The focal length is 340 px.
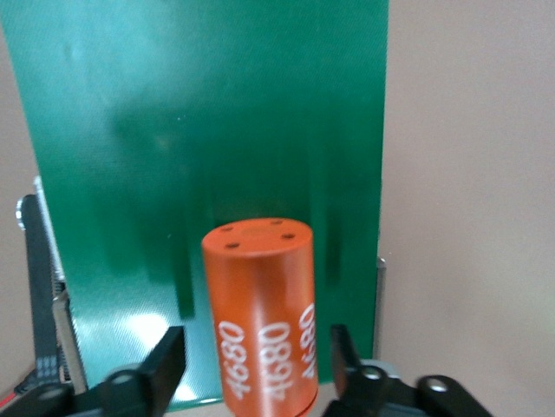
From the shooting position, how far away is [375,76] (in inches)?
5.79

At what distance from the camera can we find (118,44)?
12.6cm

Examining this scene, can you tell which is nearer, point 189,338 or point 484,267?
point 189,338

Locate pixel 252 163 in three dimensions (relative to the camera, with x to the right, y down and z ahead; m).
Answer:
(-0.012, -0.021, 0.149)

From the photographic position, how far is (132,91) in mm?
132

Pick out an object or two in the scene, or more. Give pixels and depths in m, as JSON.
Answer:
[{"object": "dark green conveyor belt", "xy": [218, 130], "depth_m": 0.142}]

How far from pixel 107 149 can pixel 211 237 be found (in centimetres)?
5.5

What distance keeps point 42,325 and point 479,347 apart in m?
0.34

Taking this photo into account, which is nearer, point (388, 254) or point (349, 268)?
point (349, 268)

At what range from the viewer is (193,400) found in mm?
181

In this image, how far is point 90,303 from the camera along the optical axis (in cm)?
15.2

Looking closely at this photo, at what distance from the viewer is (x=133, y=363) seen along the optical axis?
6.28 inches

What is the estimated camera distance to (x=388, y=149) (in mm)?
235

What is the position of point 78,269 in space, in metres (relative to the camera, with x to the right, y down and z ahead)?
(-0.089, 0.025, 0.147)

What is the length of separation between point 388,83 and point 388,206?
0.278 feet

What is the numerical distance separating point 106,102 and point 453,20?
0.22m

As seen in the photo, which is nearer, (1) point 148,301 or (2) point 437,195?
(1) point 148,301

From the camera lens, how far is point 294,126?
0.483 ft
